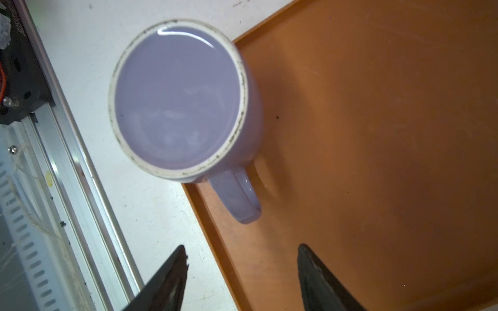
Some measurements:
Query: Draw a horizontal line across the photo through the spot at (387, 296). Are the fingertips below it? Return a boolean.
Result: false
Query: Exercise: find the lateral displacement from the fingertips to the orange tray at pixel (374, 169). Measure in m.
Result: 0.118 to the right
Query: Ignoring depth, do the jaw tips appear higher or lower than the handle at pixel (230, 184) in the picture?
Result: lower
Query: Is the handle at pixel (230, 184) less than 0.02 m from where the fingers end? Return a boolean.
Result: false
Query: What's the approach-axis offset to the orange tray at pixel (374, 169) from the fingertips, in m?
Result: 0.065
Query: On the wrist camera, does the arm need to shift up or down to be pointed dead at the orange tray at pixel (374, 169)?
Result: up
